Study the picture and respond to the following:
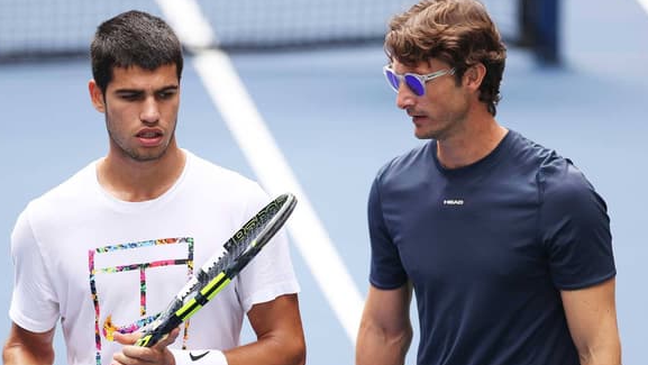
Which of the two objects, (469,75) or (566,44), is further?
(566,44)

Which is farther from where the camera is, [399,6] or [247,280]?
[399,6]

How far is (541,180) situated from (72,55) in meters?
19.1

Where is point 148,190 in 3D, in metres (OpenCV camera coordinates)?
(-0.55, 0.02, 9.97)

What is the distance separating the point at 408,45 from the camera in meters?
9.83

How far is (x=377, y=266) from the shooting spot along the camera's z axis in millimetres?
10336

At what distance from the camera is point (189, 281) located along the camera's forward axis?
9678 millimetres

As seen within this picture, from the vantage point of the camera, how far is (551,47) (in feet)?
92.9

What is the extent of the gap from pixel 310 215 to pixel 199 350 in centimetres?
1105

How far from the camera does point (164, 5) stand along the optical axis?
30.2 m

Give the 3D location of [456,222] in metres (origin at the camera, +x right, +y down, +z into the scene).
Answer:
(0.41, 0.13, 9.87)

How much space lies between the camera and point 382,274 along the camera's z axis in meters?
10.3

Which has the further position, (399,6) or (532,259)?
(399,6)

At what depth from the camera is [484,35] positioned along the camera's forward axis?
9.92 metres

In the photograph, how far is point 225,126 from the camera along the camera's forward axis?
24592mm

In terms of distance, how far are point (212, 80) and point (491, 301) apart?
57.4ft

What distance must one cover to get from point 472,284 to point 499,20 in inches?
771

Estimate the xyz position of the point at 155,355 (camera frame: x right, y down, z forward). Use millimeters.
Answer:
(-493, 507, 9294)

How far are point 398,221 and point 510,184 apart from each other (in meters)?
0.52

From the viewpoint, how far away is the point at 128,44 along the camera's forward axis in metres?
9.73

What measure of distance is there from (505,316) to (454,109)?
26.3 inches
